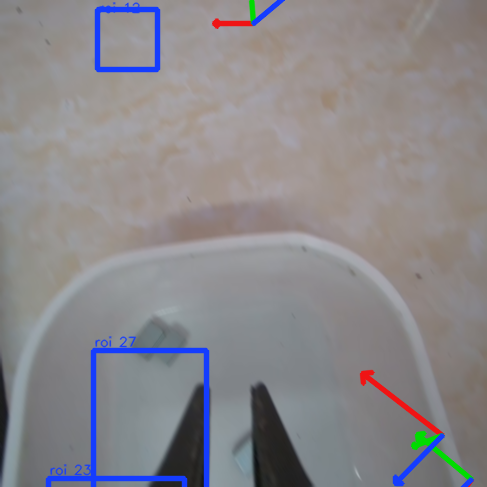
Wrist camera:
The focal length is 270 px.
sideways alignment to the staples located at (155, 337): 43 mm to the left
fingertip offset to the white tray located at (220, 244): 2 mm to the left, 32 mm up, 48 mm forward
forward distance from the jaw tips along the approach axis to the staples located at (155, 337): 64 mm
